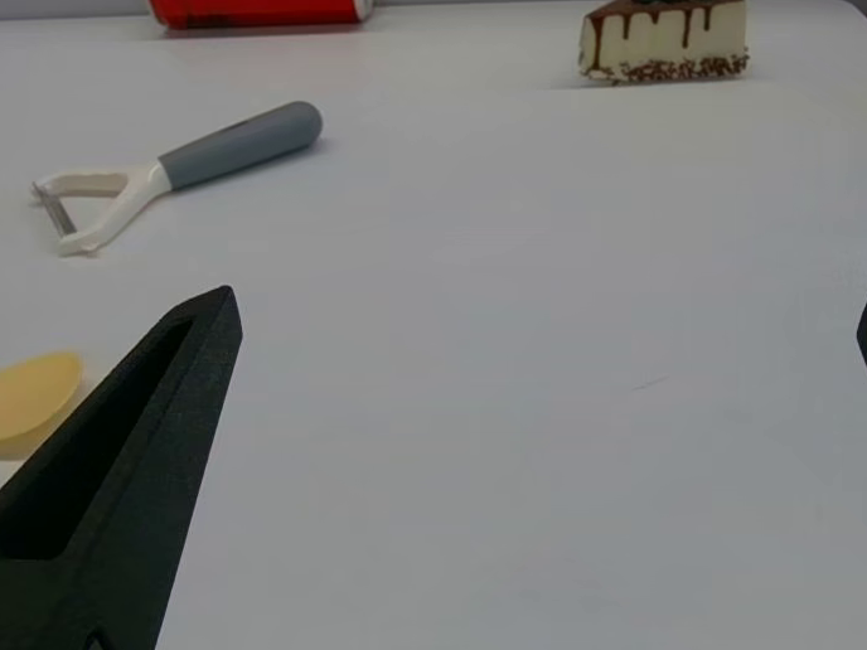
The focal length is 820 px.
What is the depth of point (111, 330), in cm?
30.7
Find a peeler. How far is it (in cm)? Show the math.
Location: (276, 132)
Endpoints: (50, 219), (315, 139)
Span in pixels = √((315 - 50)² + (219 - 139)²) = 277 px
Real span ≈ 13.2 cm
Depth = focal length × real span / span in pixels = 820 × 13.2 / 277 = 39.1 cm
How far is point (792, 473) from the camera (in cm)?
24.0
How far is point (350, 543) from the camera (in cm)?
22.6
